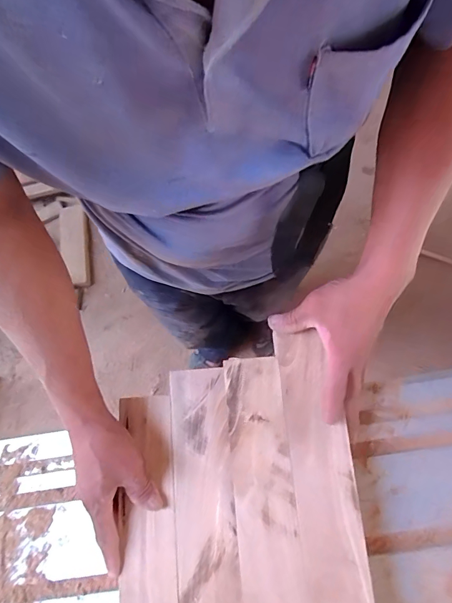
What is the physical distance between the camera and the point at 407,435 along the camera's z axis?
1.538 ft

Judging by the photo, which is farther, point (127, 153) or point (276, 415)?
point (276, 415)

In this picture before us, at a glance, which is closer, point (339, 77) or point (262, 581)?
point (339, 77)

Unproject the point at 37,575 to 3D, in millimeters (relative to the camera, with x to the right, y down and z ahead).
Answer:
(-227, 330, 421)

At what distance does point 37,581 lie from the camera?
16.50 inches

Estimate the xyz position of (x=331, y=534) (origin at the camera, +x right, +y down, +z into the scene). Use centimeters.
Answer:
(10.7, 23.8, 37.6)

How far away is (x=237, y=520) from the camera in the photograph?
0.38 m

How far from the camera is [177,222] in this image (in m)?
0.36

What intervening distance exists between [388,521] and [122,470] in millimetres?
313

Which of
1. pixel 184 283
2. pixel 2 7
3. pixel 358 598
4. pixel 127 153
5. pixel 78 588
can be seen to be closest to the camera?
pixel 2 7

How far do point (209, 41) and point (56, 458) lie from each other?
47.5 centimetres

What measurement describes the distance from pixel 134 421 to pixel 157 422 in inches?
1.10

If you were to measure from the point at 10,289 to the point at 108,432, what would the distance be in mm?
167

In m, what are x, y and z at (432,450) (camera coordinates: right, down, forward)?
(0.250, 0.183, 0.464)

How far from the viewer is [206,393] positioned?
43.1cm

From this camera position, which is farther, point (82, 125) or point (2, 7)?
point (82, 125)

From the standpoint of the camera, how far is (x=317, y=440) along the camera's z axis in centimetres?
40.8

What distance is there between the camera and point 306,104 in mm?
285

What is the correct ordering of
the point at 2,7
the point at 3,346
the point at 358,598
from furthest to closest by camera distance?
the point at 3,346 > the point at 358,598 > the point at 2,7

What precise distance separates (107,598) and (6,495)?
17.7 cm

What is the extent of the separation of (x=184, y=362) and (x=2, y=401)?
65.2 centimetres

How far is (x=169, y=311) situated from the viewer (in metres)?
0.69

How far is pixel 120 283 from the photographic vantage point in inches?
55.89
